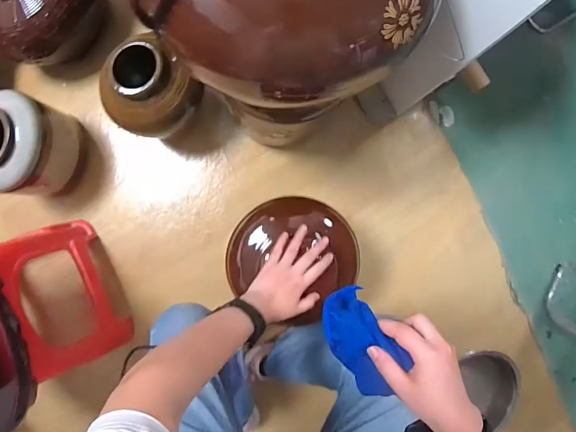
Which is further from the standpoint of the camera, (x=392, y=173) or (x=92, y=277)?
(x=392, y=173)

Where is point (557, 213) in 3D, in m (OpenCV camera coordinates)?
(0.778, 0.025, 0.959)

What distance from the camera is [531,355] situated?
98.4 centimetres

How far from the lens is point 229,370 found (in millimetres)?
627

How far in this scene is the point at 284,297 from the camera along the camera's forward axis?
21.68 inches

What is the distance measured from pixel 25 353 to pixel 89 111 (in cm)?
66.4

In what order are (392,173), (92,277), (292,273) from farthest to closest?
1. (392,173)
2. (92,277)
3. (292,273)

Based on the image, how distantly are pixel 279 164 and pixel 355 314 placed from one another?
629 mm

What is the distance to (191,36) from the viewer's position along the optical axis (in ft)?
1.303

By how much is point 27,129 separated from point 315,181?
67.7 cm

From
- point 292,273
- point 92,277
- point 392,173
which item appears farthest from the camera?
point 392,173

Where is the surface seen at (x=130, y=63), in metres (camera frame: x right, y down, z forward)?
(-0.280, -0.265, 0.628)

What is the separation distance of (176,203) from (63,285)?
37.4 centimetres

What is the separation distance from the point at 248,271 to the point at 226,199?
0.286 metres

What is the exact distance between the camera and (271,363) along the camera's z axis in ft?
2.730

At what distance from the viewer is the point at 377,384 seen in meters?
0.359

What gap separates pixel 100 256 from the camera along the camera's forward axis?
36.47 inches

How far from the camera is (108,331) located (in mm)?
861

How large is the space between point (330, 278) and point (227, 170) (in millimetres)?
453

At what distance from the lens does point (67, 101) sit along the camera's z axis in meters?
0.916

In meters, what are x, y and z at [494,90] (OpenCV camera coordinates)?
(0.545, -0.304, 0.899)

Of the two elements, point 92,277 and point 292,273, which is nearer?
point 292,273
